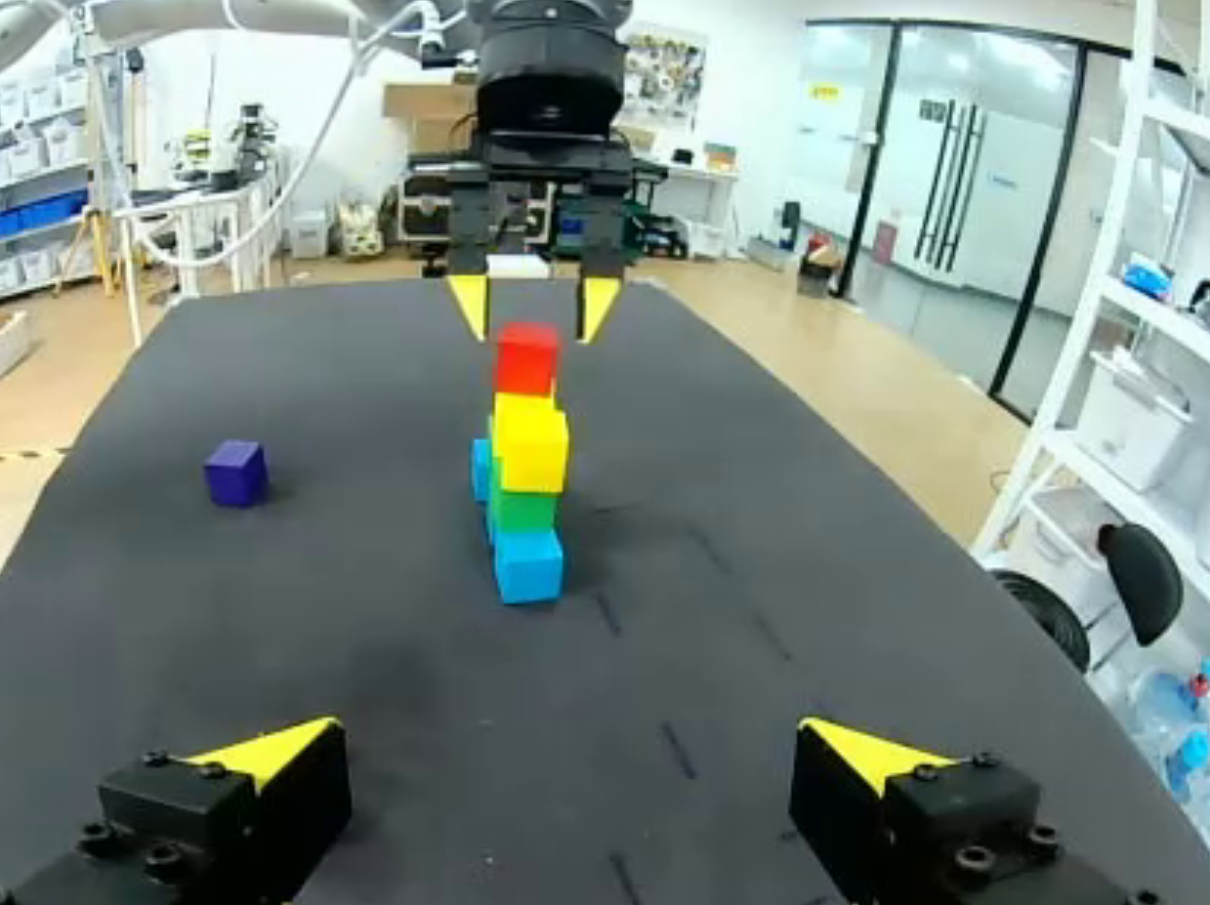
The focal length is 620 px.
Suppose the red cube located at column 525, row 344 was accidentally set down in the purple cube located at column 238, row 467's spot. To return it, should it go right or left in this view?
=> right
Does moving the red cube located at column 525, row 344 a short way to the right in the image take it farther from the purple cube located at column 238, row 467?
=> yes
